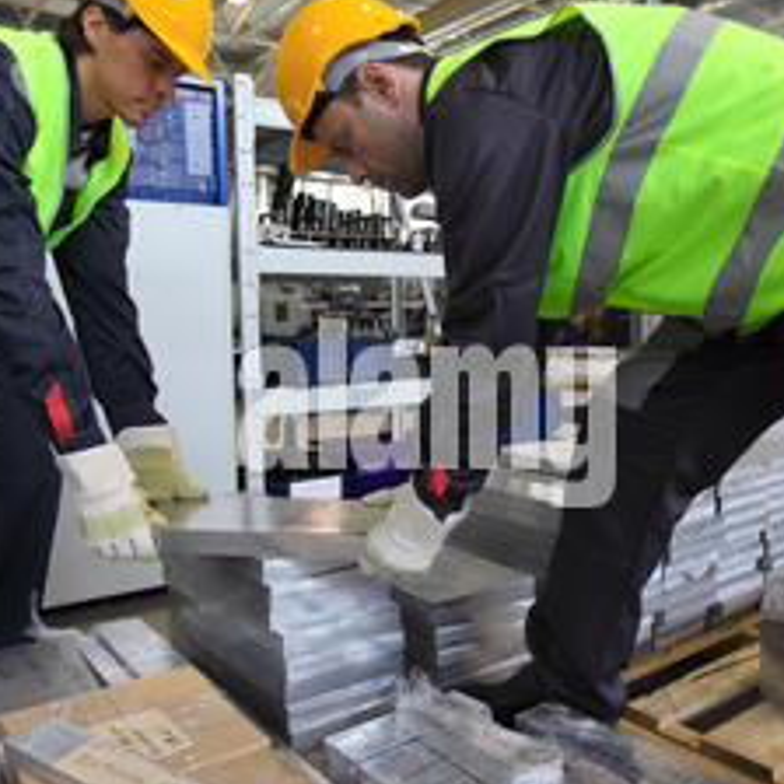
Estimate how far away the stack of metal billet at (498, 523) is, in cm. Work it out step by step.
Edge pixels: (470, 502), (556, 535)
True span ≈ 23.7 cm
Span in the image = √((556 - 470)² + (535 - 502)²) = 92 px
Focal length ≈ 850 px
Distance = focal length × true span / span in the image = 850 × 23.7 / 92 = 219.0 cm
